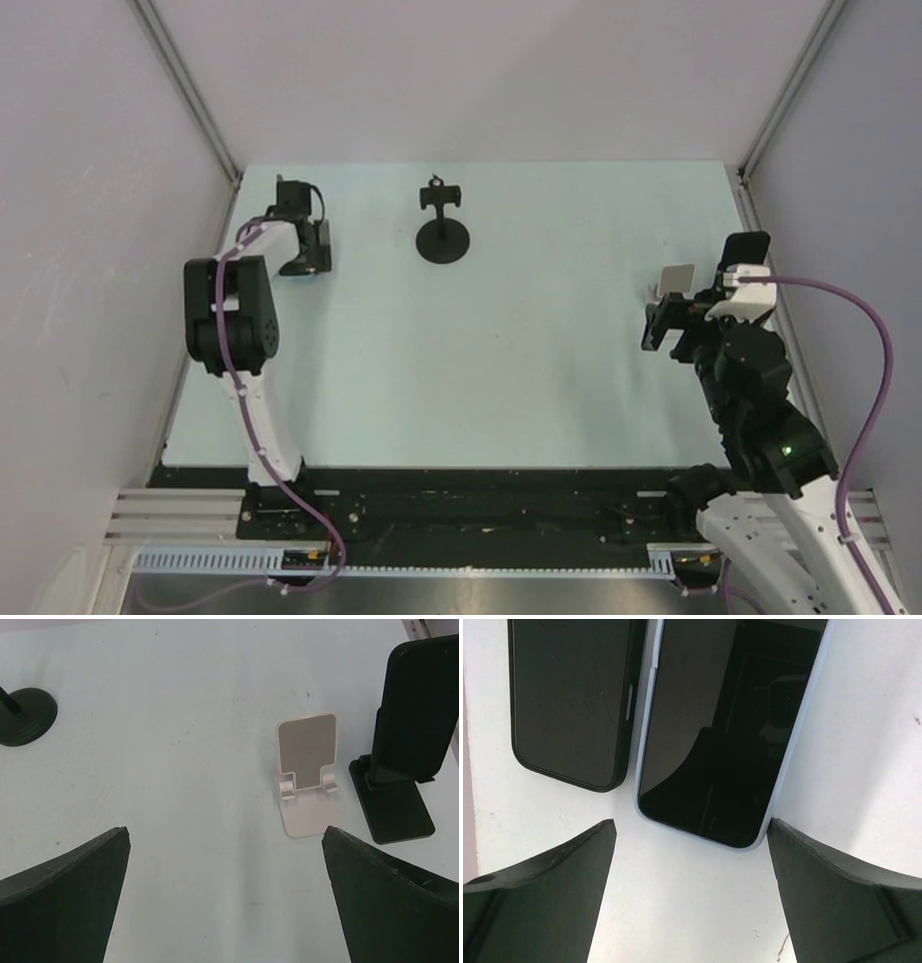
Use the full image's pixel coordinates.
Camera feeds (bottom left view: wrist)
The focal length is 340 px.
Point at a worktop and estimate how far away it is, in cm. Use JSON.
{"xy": [164, 846], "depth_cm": 42.3}
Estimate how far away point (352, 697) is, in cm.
49.4
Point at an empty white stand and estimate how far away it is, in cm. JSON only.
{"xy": [306, 771], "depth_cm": 37.9}
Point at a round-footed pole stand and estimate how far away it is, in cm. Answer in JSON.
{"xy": [21, 716], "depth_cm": 53.2}
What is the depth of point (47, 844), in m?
0.443
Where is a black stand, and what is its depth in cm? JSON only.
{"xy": [397, 814], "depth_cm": 40.0}
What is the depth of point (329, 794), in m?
0.427
